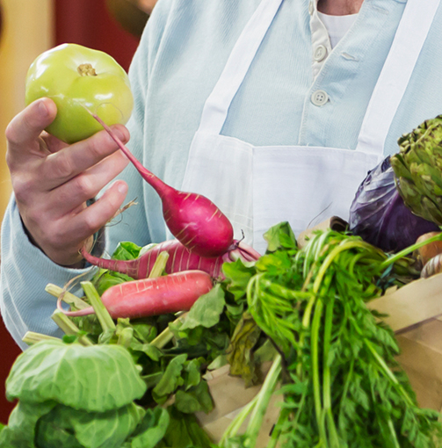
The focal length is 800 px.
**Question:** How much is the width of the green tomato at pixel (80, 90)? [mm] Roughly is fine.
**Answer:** The real-world width of the green tomato at pixel (80, 90) is close to 78 mm.

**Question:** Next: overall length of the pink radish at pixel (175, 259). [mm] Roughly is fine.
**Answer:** The real-world length of the pink radish at pixel (175, 259) comes to approximately 130 mm.

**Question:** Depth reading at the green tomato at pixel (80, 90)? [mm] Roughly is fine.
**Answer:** The green tomato at pixel (80, 90) is at a depth of 635 mm.

